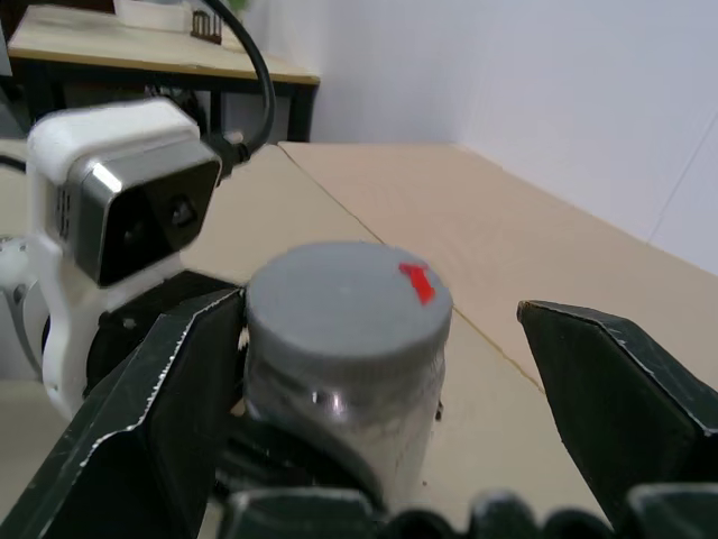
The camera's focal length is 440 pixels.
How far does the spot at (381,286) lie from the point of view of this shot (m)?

0.100 m

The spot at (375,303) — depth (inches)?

3.7 in

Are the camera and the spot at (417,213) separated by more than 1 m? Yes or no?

no

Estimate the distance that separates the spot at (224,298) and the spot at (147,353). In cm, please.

2.7 cm

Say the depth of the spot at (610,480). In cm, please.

7.2 cm

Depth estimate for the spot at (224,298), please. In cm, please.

9.4 cm

